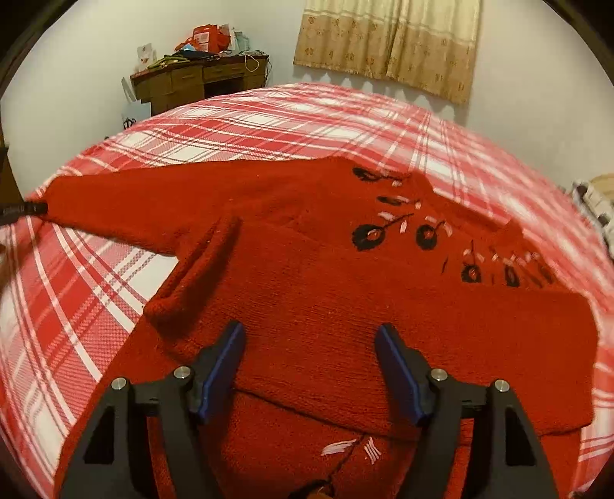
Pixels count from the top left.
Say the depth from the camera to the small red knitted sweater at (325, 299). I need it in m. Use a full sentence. The depth of the small red knitted sweater at (325, 299) is 0.125 metres.
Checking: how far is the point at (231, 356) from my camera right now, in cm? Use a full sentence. In camera coordinates, the point at (231, 356) has a depth of 9.0 centimetres.
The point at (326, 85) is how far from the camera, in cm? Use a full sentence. The camera is separated from the point at (326, 85) by 90.3 centimetres.
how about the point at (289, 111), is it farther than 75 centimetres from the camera No
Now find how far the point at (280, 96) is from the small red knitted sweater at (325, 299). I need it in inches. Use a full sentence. As the crow flies, the small red knitted sweater at (325, 299) to the point at (280, 96) is 27.2 inches.
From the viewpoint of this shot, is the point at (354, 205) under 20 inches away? Yes
